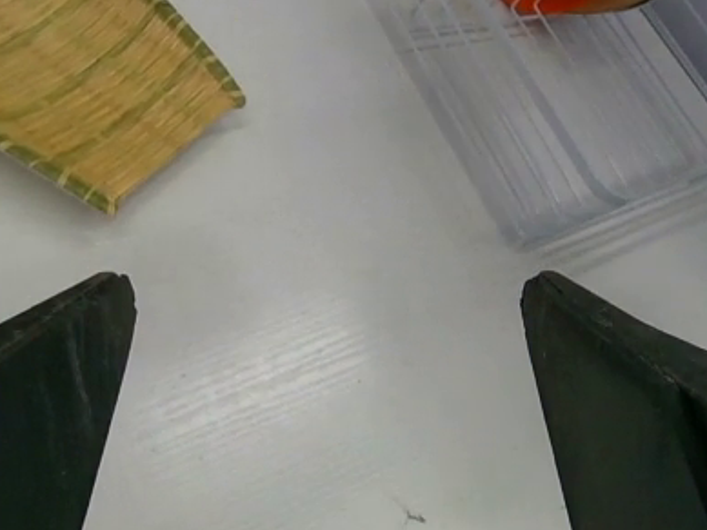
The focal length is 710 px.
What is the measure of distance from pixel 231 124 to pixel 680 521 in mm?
427

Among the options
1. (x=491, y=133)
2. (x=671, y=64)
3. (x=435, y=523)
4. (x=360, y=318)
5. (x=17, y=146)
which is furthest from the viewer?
(x=671, y=64)

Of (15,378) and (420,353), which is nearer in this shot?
(15,378)

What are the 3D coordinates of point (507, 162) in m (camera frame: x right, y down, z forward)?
(0.124, -0.082, 0.565)

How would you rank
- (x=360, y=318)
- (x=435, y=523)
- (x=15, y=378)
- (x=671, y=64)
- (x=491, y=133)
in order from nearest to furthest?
(x=15, y=378), (x=435, y=523), (x=360, y=318), (x=491, y=133), (x=671, y=64)

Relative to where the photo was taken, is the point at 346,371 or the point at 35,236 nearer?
the point at 35,236

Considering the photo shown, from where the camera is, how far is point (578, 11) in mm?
627

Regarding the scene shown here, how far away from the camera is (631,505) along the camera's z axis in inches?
3.87

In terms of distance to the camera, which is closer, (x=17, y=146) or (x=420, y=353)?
(x=17, y=146)

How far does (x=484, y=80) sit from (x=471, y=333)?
9.26 inches

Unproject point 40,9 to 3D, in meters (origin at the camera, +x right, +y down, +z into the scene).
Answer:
(-0.200, -0.163, 0.442)

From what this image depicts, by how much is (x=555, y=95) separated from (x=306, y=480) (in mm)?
411

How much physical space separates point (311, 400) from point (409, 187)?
17.7 cm

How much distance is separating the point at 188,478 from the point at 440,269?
217mm

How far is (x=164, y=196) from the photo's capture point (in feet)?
1.420

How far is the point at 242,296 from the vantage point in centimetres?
42.7

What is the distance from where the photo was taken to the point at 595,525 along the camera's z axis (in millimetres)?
114

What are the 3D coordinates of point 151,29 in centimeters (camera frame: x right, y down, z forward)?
(-13.1, -15.3, 45.0)

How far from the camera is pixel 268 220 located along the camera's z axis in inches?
17.93

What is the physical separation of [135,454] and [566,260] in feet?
1.120

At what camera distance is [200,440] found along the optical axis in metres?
0.384

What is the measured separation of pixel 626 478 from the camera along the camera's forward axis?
0.100 meters

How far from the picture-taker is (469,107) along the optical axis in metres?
0.575
